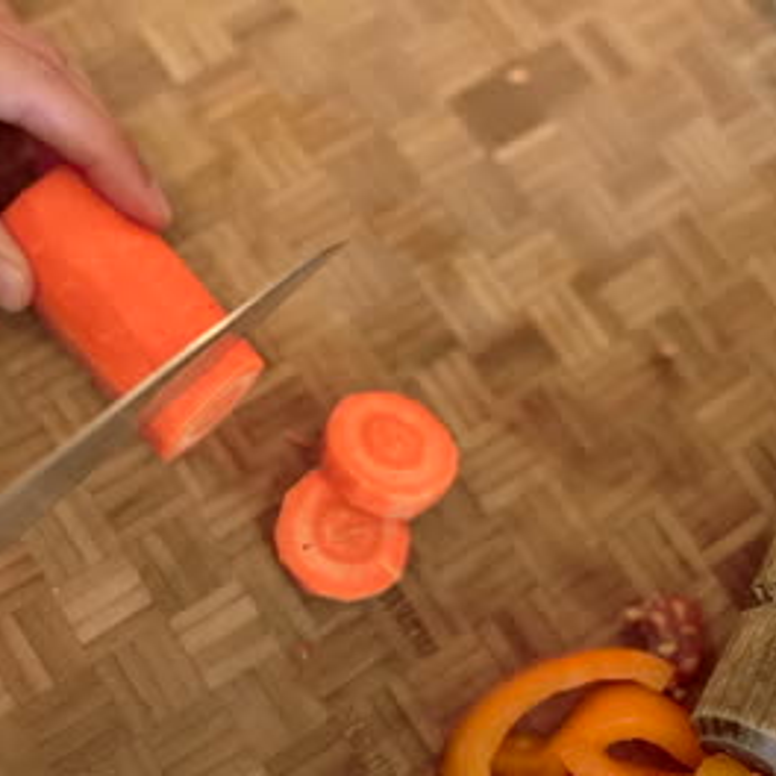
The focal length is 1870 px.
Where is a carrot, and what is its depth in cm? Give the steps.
Location: (124, 304)
Edges: (30, 186), (221, 418)
Size in pixels = √((221 - 30)² + (418 - 186)²) = 301 px
Real size ≈ 7.5 cm
Depth = focal length · real size / size in pixels = 1870 · 7.5 / 301 = 46.6 cm
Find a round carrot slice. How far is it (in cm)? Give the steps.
Location: (389, 454)
Edges: (330, 418), (448, 489)
Size in pixels = √((448 - 330)² + (489 - 418)²) = 138 px
Real size ≈ 3.4 cm
Depth = focal length · real size / size in pixels = 1870 · 3.4 / 138 = 46.1 cm
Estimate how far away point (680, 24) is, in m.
0.53
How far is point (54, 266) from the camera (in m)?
0.47
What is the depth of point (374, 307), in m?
0.50
